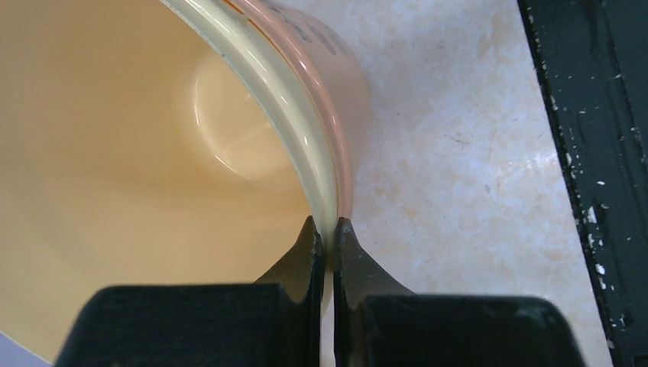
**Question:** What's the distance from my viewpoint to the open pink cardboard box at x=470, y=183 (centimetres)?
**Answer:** Open pink cardboard box not visible

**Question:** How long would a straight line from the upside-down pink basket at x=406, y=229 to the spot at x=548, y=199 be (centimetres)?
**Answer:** Can't see any upside-down pink basket

